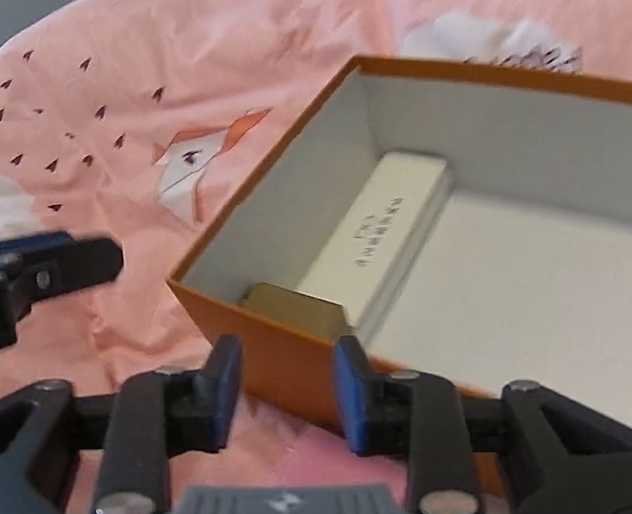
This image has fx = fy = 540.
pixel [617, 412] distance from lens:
0.277 metres
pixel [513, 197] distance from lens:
0.396 metres
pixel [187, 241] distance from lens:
0.438 metres
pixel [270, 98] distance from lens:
0.494 metres
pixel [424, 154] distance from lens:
0.413 metres
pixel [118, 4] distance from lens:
0.575 metres
